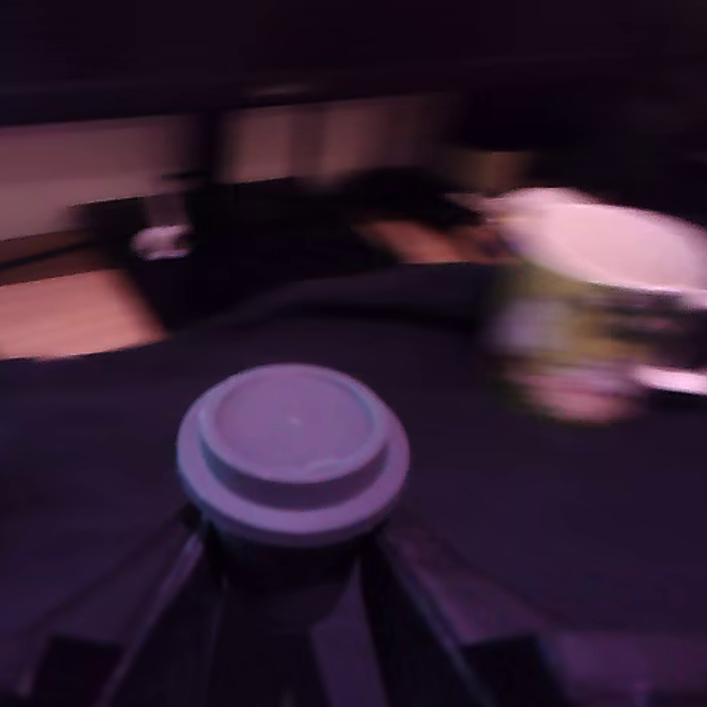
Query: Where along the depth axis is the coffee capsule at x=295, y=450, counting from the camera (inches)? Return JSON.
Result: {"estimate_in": 3.7}
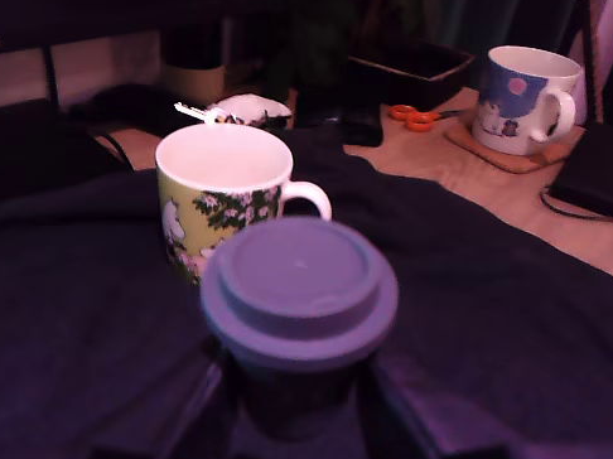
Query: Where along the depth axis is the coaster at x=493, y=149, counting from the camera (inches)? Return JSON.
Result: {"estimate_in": 21.5}
